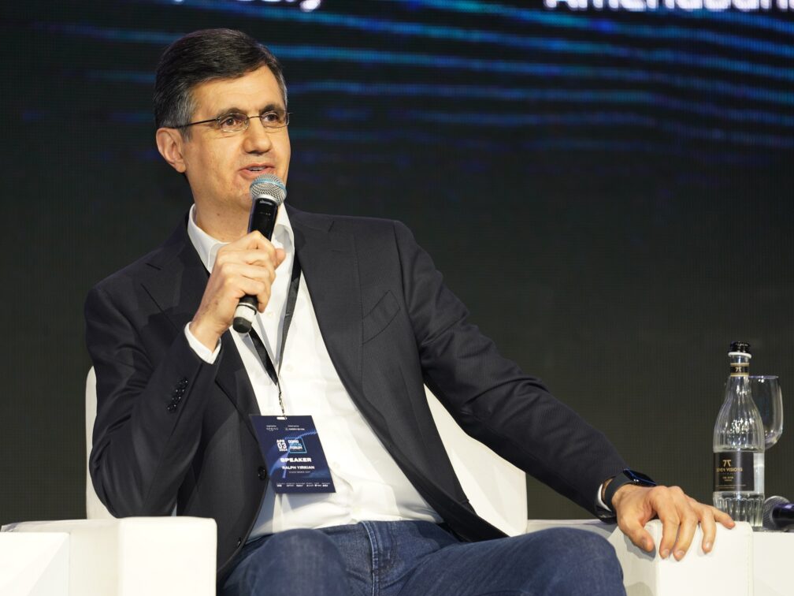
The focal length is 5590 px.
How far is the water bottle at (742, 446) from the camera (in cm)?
792.0
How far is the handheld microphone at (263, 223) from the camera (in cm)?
774.0
